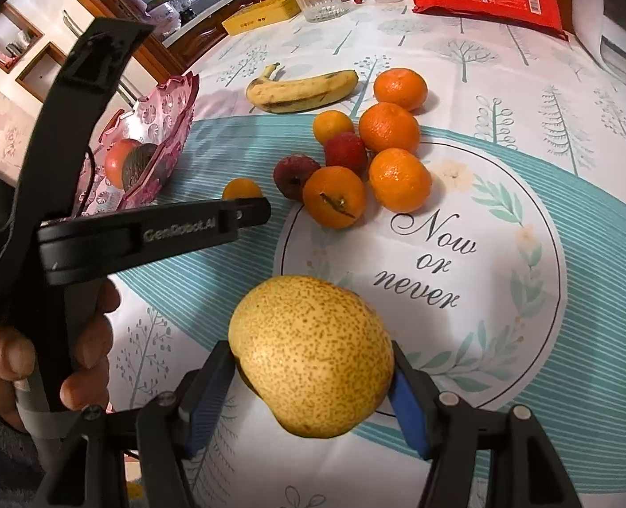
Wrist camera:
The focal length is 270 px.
what is the distance from camera to pixel (219,87) minus the distance to the speckled yellow pear at (311,355)
Reply in plain English.
By about 27.3 cm.
Measure the straight-line distance from the speckled yellow pear at (311,355) to pixel (261,249). Reply in plain English.
Just about 13.2 cm.
Taking depth into account, what's the distance between pixel (492,207) and pixel (219,87)? Reply in plain English.
Looks like 40.4 cm.
please estimate depth for pixel (261,249)
Reply in plain English.
Its depth is about 20.0 cm.
